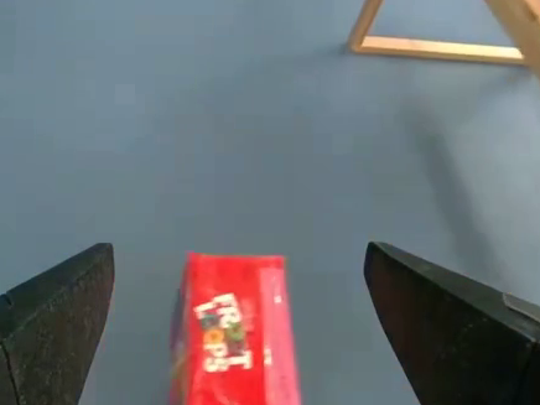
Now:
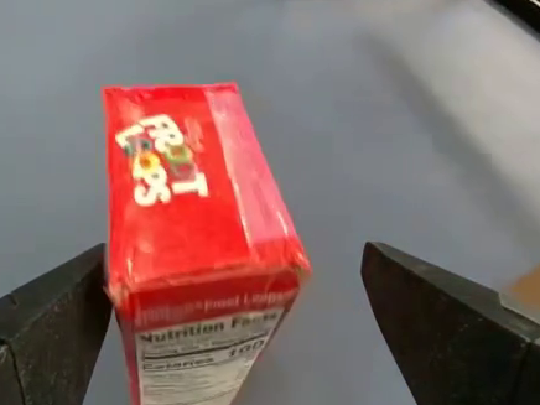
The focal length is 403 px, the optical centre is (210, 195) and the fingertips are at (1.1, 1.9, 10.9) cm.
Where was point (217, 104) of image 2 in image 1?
[265, 283]
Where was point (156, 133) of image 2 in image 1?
[223, 310]
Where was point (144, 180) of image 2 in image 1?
[211, 352]
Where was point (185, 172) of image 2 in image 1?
[238, 348]
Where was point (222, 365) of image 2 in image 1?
out of view
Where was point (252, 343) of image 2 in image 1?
out of view
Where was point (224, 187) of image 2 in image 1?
[260, 363]
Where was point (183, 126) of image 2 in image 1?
[241, 306]
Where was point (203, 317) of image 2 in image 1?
out of view
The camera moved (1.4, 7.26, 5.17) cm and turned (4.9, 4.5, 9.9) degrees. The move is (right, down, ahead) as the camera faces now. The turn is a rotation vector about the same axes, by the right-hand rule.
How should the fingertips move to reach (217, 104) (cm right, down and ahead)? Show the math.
Same point in image 1: (265, 283)
Lens distortion: small
Corrected for the turn = (265, 283) rotated by (-4.9, -4.5, -9.9) degrees = (251, 310)
Shift in y = 310 - 104 = 206 px
Pixels from centre = 310 - 195 = 115 px
Depth = (focal length · move down - pixels from centre · move ahead) / shift = (403 · 7.26 - 115 · 5.17) / 206 = (2925.78 - 594.55) / 206 = 2331.23 / 206 = 11.3 cm
Right of the camera = (x - centre x) · depth / focal length = (217 - 210) · 11.3 / 403 = 0.2 cm
Down from the camera = (y - centre y) · depth / focal length = (104 - 195) · 11.3 / 403 = -2.6 cm
Offset = (right, down, depth) - fingertips = (0.2, -2.6, 11.3) - (1.1, 1.9, 10.9) = (-0.9, -4.5, 0.4) cm
Between the fingers? no
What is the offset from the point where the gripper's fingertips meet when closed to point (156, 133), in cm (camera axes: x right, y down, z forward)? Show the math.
Same point in image 1: (223, 310)
Lens distortion: small
Corrected for the turn = (223, 310) rotated by (-4.9, -4.5, -9.9) degrees = (215, 347)
Shift in y = 347 - 133 = 214 px
Pixels from centre = 347 - 195 = 152 px
Depth = (focal length · move down - pixels from centre · move ahead) / shift = (403 · 7.26 - 152 · 5.17) / 214 = (2925.78 - 785.84) / 214 = 2139.94 / 214 = 10.0 cm
Right of the camera = (x - centre x) · depth / focal length = (156 - 210) · 10.0 / 403 = -1.3 cm
Down from the camera = (y - centre y) · depth / focal length = (133 - 195) · 10.0 / 403 = -1.5 cm
Offset = (right, down, depth) - fingertips = (-1.3, -1.5, 10.0) - (1.1, 1.9, 10.9) = (-2.4, -3.4, -0.9) cm
Between the fingers? no
